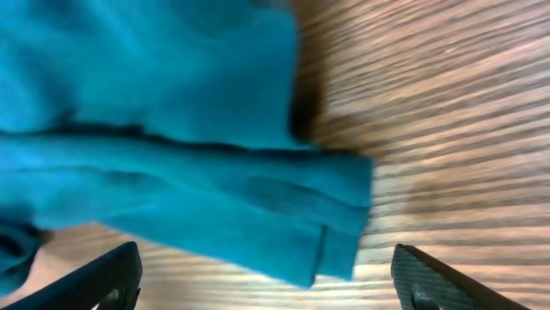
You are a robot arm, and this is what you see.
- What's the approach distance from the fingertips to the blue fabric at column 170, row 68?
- 34 millimetres.
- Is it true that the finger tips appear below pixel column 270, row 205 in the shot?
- Yes.
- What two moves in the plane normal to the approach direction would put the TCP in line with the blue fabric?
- 38 millimetres to the left; 57 millimetres up.
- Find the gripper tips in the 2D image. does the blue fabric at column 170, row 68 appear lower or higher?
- Higher.
